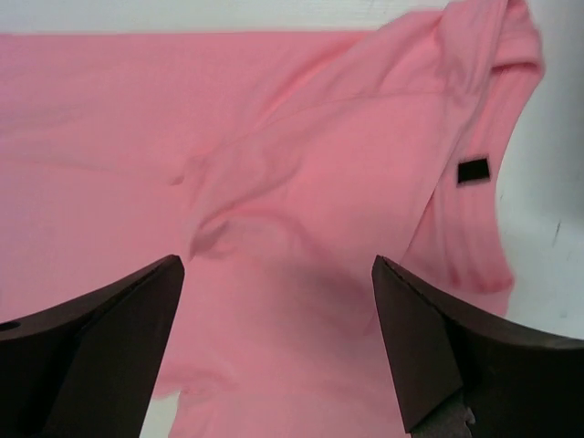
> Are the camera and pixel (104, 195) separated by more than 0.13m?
yes
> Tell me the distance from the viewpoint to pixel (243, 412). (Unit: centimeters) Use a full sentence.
The z-distance from the camera to pixel (243, 412) is 30.8cm.
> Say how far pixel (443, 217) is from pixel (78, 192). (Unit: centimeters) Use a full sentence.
The estimated distance from pixel (78, 192) to pixel (443, 217) is 31.1cm.
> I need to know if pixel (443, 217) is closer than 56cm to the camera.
yes
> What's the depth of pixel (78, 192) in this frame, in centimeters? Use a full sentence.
Pixel (78, 192) appears at a camera distance of 32.4cm.
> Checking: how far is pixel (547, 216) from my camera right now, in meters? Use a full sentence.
Looking through the camera, pixel (547, 216) is about 0.232m away.
